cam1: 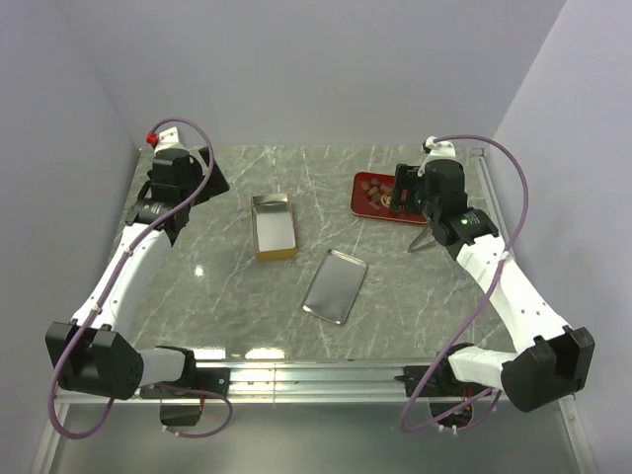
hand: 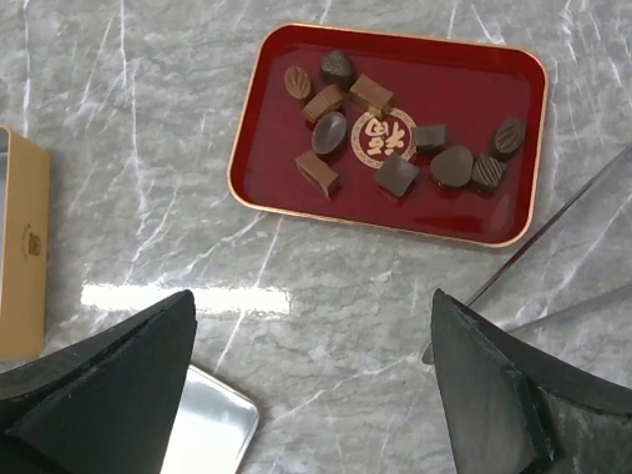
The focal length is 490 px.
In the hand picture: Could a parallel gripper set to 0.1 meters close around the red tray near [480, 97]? No
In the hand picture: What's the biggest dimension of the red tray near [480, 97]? 0.241 meters
